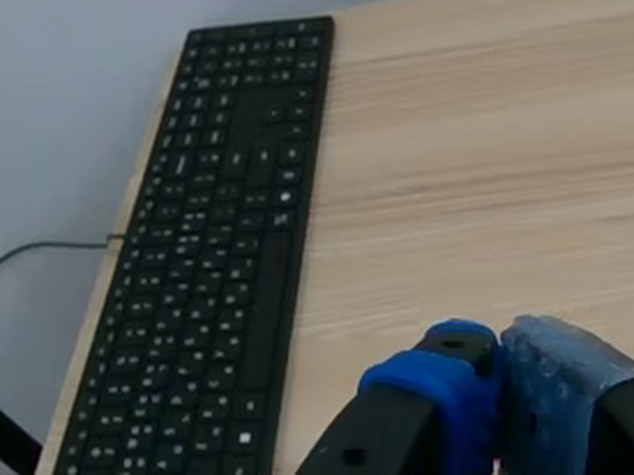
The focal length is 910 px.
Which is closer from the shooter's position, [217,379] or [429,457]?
[429,457]

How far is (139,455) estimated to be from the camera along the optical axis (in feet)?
1.498

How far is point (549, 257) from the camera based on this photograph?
479 mm

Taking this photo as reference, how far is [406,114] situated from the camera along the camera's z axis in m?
0.596

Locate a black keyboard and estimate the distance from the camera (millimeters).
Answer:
(201, 268), 536 millimeters

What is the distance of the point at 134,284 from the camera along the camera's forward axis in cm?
53.7

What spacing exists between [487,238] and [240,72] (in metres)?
0.245

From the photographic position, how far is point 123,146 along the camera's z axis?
2.395 feet

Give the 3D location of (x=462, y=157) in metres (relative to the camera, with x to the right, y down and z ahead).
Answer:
(0.089, -0.048, 0.551)

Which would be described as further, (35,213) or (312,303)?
(35,213)

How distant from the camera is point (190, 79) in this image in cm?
66.6

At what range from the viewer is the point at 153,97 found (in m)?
0.728

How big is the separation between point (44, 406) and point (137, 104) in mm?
268

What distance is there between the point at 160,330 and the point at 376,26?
29.3 centimetres

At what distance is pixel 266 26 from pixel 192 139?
0.123 meters

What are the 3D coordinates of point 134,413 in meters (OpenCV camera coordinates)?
(-0.092, 0.091, 0.473)

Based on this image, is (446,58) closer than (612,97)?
No

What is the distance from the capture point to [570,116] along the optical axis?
21.50 inches
